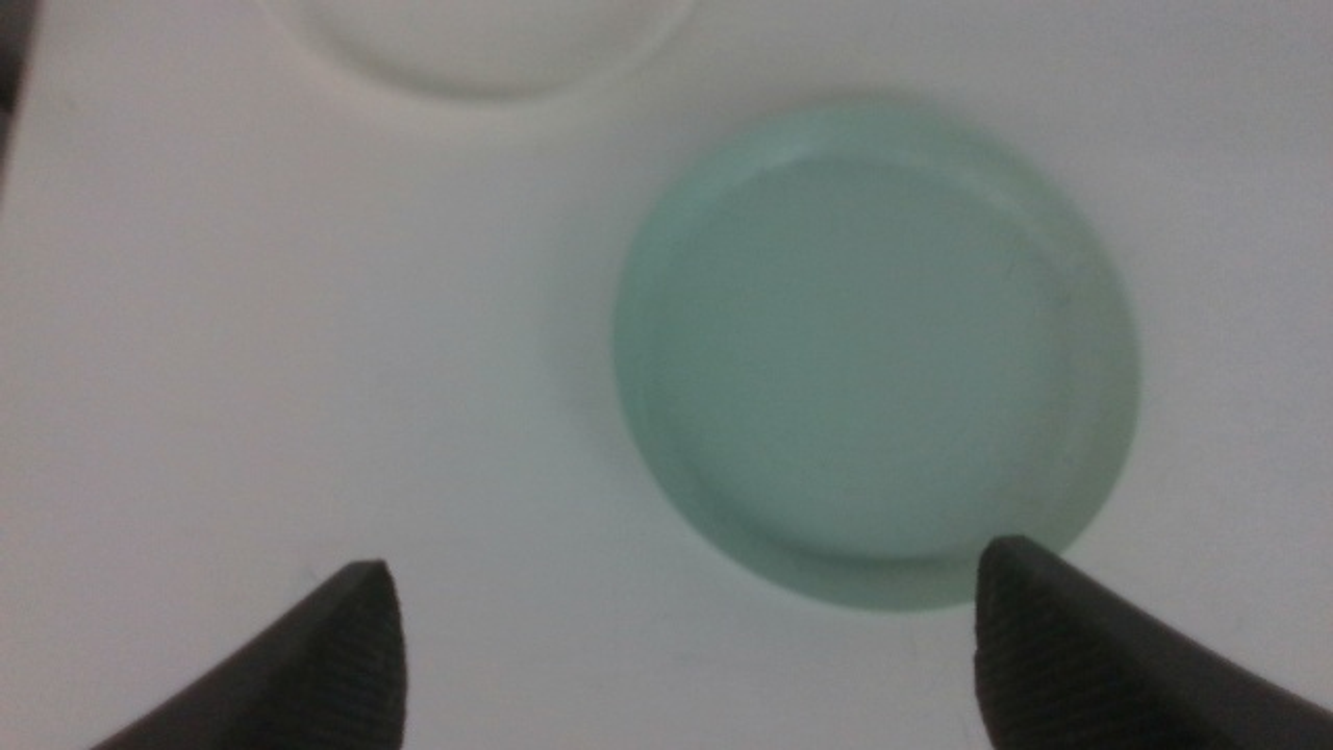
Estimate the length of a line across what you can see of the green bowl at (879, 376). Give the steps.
Actual size ~ 19.7 cm
Opposite edges: (652, 474), (1097, 237)
Size in pixels = sqrt((1097 - 652)**2 + (474 - 237)**2) = 504 px
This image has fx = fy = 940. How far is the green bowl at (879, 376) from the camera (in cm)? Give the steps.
Distance = focal length * actual size / size in pixels = 940 * 19.7 / 504 = 36.7 cm
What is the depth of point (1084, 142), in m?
0.38
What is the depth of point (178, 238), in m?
0.35
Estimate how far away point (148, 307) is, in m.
0.34
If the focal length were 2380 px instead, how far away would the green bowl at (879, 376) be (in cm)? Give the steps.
Distance = focal length * actual size / size in pixels = 2380 * 19.7 / 504 = 93.0 cm
